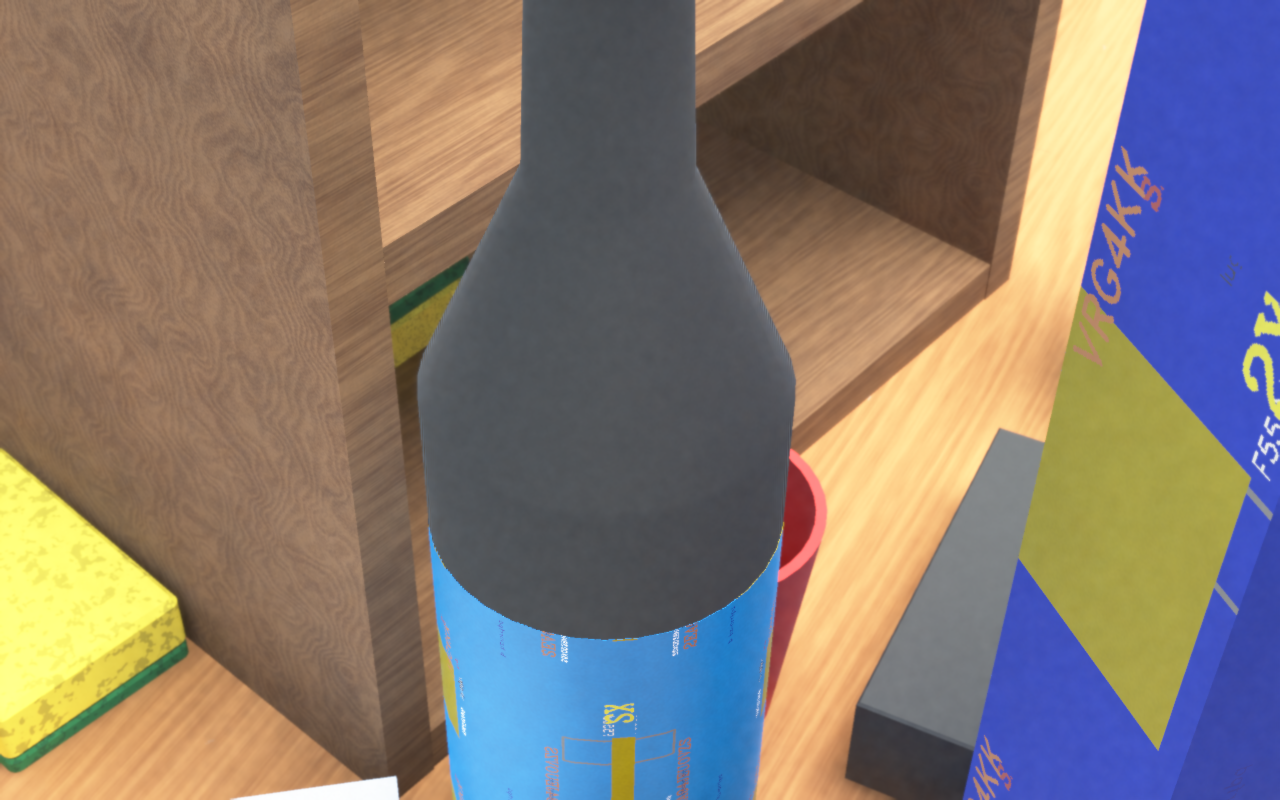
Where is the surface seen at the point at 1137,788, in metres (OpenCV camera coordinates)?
(0.090, 0.070, 0.332)

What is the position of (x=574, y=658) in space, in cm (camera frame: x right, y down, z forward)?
(-1.3, 5.2, 37.0)

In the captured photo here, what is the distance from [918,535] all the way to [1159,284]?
314 millimetres

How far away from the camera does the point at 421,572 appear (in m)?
0.557

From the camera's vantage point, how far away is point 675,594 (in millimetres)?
361

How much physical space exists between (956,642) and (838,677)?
48 mm

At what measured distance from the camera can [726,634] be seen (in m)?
0.379

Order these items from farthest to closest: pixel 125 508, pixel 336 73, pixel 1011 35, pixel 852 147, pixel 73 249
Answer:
1. pixel 852 147
2. pixel 1011 35
3. pixel 125 508
4. pixel 73 249
5. pixel 336 73

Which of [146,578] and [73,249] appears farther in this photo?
[146,578]

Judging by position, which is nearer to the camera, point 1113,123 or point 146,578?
point 146,578

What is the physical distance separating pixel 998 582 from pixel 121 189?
26.8cm

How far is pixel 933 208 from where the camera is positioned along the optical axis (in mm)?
677

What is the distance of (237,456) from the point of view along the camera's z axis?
0.464 metres

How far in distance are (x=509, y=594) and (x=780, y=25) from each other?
0.191 metres

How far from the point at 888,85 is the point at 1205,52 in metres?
0.404

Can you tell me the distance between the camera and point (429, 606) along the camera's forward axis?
547 mm

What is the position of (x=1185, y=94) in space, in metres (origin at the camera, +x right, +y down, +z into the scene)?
(0.080, -0.045, 0.269)

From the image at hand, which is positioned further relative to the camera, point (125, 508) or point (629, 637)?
point (125, 508)

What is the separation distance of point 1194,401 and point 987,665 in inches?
9.33

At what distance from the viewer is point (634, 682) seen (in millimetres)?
376

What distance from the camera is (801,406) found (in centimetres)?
61.5

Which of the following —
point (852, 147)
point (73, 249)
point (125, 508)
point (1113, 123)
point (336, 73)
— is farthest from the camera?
point (1113, 123)

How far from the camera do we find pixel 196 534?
51.0 centimetres
